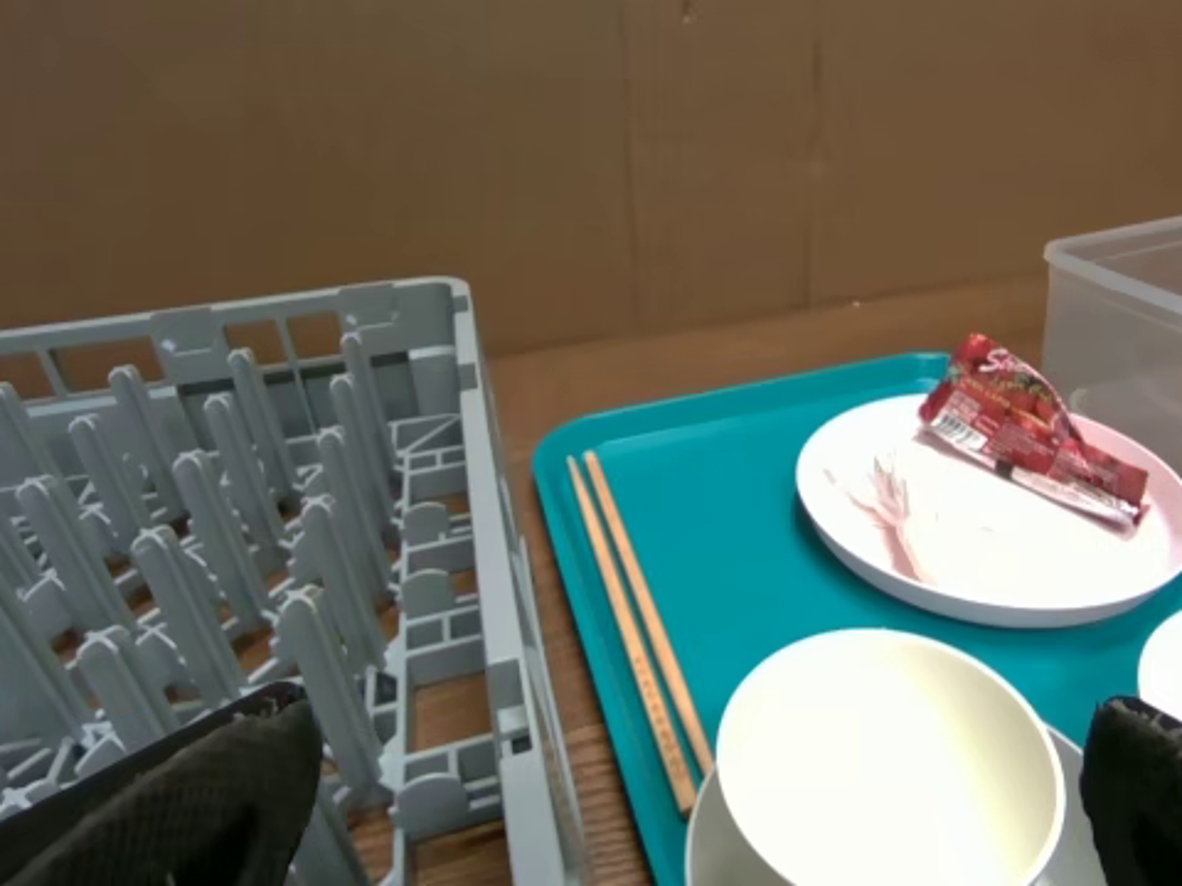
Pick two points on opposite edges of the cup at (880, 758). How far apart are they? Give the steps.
True size ≈ 7.6 cm
Edge pixels: (717, 758), (1060, 758)
Apparent size = 1060 - 717 = 343 px
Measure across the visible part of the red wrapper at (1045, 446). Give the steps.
True size ≈ 12.6 cm
Edge pixels: (945, 378), (1144, 514)
Apparent size = √((1144 - 945)² + (514 - 378)²) = 241 px
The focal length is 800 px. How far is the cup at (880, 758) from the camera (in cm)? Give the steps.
Distance from the camera = focal length × true size / apparent size = 800 × 7.6 / 343 = 17.7 cm
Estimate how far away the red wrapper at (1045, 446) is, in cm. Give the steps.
Distance from the camera = focal length × true size / apparent size = 800 × 12.6 / 241 = 41.8 cm
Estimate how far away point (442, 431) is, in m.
0.47
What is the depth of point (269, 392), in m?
0.45
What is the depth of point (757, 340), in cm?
60.7
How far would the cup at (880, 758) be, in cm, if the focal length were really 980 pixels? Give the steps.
Distance from the camera = focal length × true size / apparent size = 980 × 7.6 / 343 = 21.7 cm
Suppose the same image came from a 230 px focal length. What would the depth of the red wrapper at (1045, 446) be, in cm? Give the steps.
Distance from the camera = focal length × true size / apparent size = 230 × 12.6 / 241 = 12.0 cm
